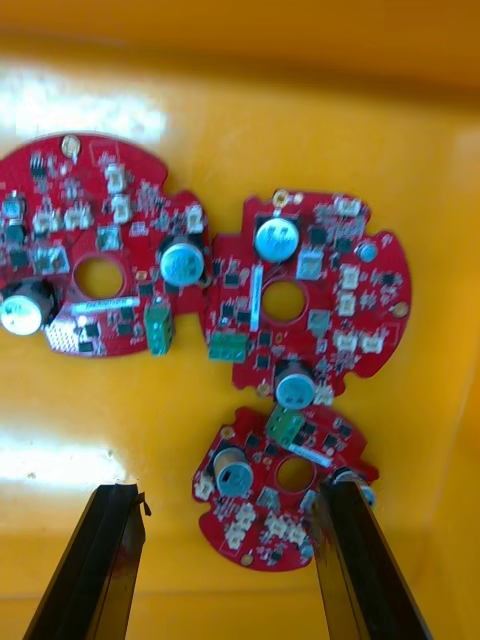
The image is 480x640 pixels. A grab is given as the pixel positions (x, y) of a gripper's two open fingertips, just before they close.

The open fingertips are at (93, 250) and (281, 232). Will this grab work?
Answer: No

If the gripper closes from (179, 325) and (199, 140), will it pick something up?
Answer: Yes

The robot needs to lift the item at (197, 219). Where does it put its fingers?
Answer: [[149, 213], [228, 272]]

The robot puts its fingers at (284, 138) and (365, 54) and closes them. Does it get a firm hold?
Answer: No

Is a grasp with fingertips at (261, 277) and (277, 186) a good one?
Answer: Yes

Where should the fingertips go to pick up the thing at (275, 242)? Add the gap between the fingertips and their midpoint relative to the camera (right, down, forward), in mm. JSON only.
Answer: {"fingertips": [[236, 265], [309, 199]], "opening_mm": 38, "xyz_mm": [16, -30, 155]}

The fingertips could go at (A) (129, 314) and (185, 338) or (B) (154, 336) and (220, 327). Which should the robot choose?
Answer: A

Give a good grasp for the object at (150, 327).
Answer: [[126, 326], [194, 322]]

